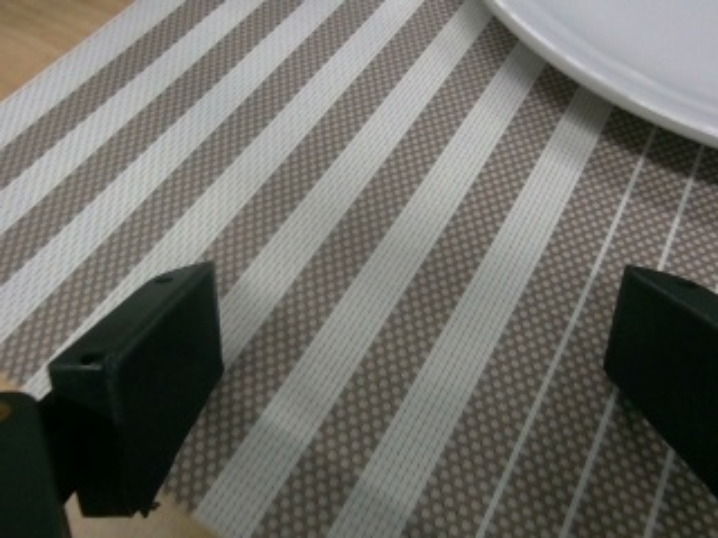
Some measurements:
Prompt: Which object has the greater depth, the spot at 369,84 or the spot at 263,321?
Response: the spot at 369,84

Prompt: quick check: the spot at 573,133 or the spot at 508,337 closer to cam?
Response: the spot at 508,337

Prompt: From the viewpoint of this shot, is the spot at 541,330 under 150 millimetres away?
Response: yes

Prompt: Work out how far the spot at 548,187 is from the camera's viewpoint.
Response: 122 millimetres

